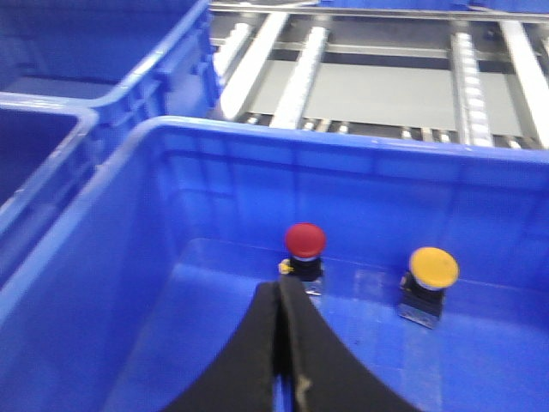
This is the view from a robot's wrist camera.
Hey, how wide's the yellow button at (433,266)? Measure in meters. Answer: 0.037 m
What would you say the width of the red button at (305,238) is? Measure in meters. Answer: 0.036 m
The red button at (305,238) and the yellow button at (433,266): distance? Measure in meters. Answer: 0.108 m
